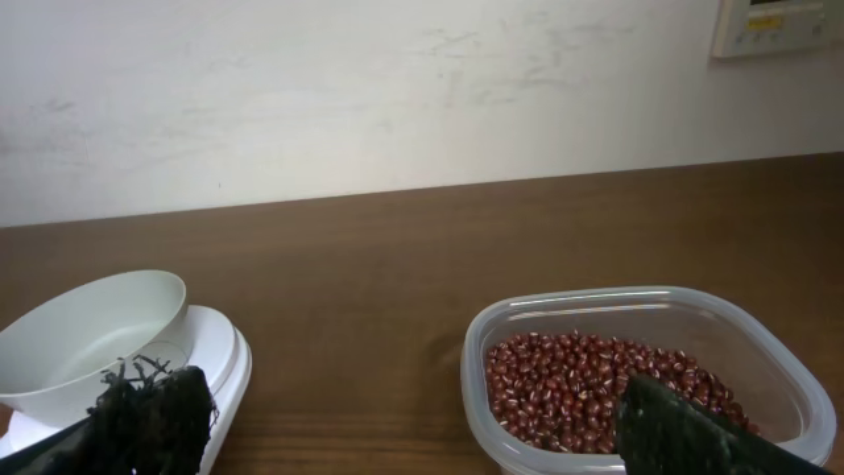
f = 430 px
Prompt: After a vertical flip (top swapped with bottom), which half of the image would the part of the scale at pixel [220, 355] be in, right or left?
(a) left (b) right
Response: a

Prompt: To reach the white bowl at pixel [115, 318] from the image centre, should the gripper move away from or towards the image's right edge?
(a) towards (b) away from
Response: b

